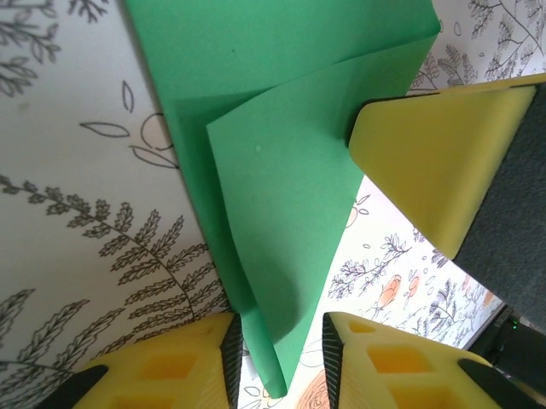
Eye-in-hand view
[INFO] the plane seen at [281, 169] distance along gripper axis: 1.1 centimeters
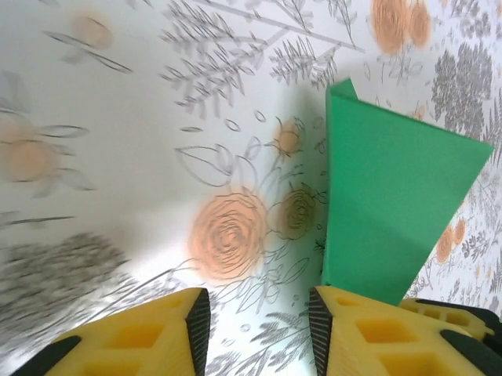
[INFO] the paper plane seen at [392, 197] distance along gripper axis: 5.7 centimeters
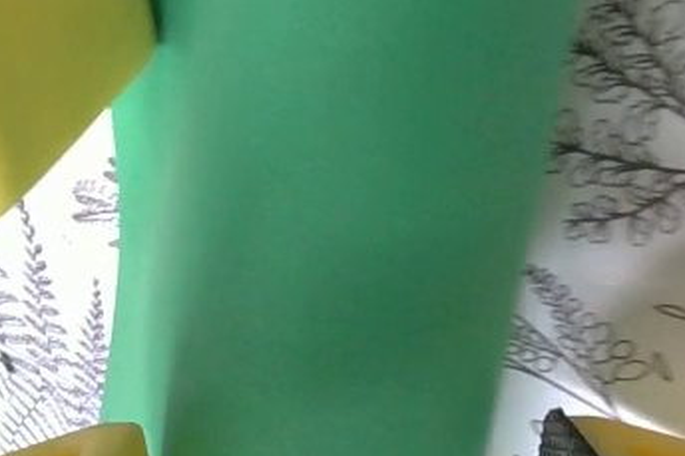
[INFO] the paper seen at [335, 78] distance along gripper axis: 1.1 centimeters
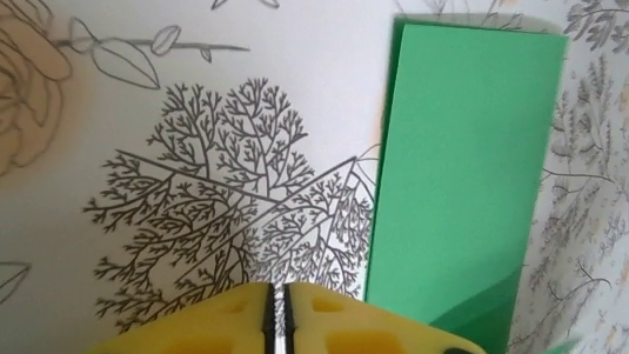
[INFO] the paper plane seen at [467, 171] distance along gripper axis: 5.4 centimeters
